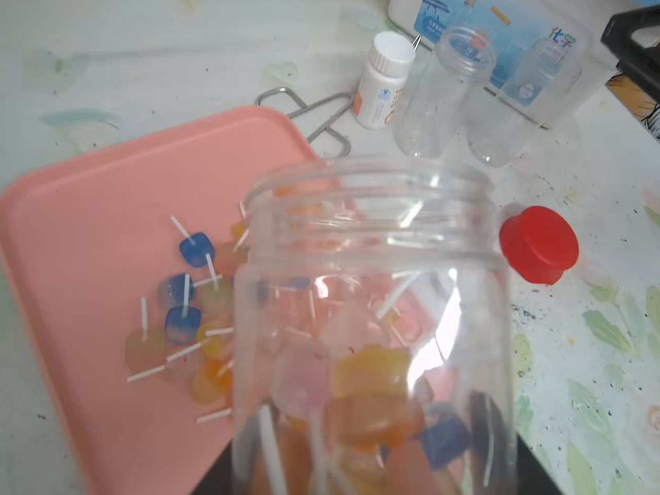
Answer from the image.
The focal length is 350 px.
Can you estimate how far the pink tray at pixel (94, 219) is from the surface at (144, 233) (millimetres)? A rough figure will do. 35
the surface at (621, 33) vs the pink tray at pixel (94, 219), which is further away pink tray at pixel (94, 219)
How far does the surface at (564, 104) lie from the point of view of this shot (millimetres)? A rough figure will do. 386
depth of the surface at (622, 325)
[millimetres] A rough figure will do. 316
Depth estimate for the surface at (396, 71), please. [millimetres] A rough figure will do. 308
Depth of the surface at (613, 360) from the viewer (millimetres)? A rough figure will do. 297
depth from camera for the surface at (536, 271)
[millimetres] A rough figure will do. 308
